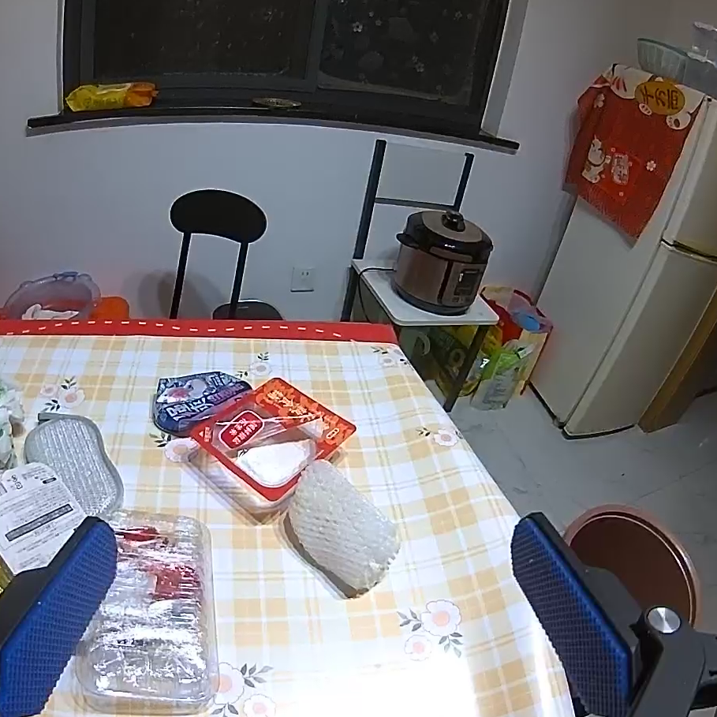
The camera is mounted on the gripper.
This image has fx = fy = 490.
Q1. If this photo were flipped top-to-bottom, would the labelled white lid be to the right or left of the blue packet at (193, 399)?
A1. Left.

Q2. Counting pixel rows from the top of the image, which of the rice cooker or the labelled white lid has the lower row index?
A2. The rice cooker.

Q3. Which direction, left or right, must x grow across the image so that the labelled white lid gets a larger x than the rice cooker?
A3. Left.

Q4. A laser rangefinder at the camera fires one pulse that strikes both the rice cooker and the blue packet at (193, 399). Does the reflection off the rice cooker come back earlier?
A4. No.

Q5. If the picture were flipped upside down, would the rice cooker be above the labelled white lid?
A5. No.

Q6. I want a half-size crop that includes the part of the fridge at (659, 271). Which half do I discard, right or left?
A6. Left.

